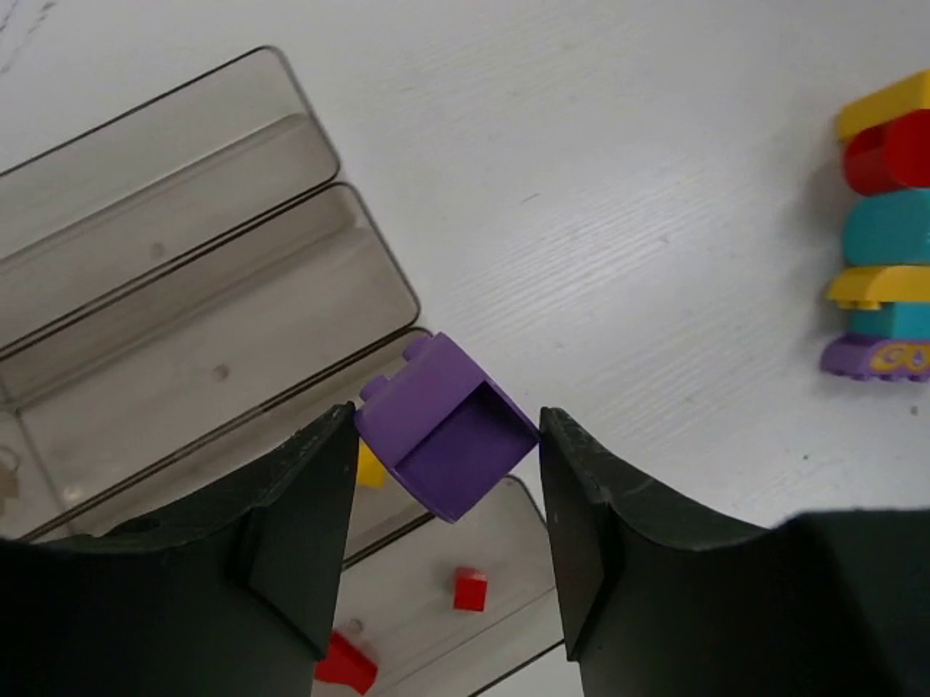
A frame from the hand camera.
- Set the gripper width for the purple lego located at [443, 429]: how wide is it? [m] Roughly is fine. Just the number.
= 0.04
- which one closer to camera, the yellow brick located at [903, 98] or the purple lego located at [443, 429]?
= purple lego
